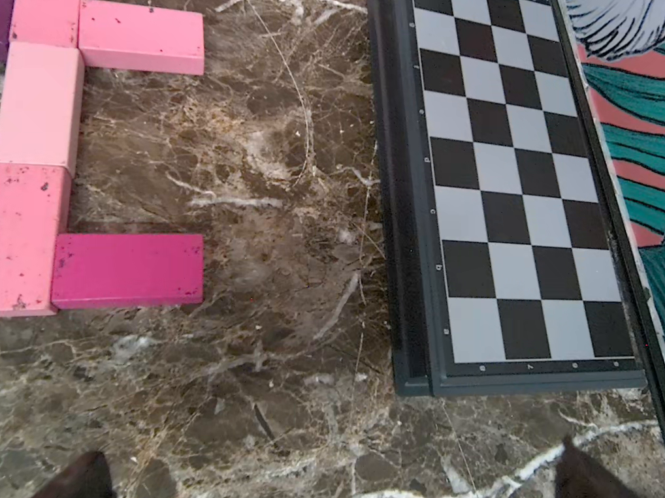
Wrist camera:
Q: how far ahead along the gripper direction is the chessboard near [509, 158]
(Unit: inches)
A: 7.0 in or so.
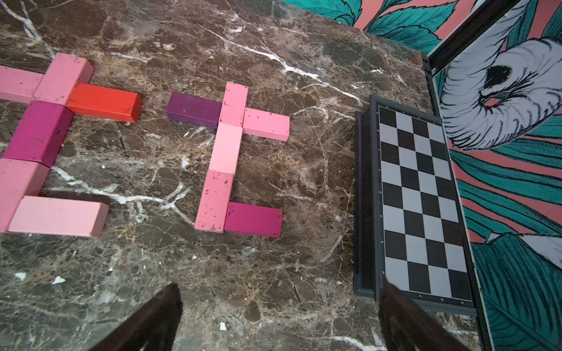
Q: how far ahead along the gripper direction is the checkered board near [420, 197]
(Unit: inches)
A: 6.0 in or so.
